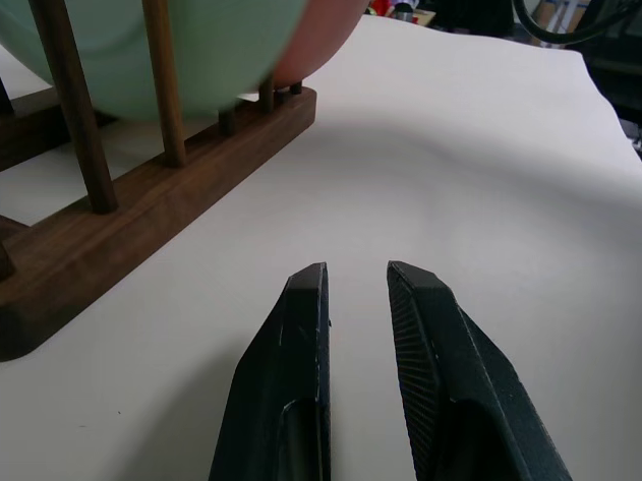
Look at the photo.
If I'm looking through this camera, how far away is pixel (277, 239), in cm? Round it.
16cm.
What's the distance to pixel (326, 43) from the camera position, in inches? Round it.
8in.
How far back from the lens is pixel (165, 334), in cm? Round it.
12cm.
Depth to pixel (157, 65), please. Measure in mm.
136mm.
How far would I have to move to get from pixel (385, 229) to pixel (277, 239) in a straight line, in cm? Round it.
5cm.
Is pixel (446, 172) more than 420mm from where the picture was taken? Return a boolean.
False
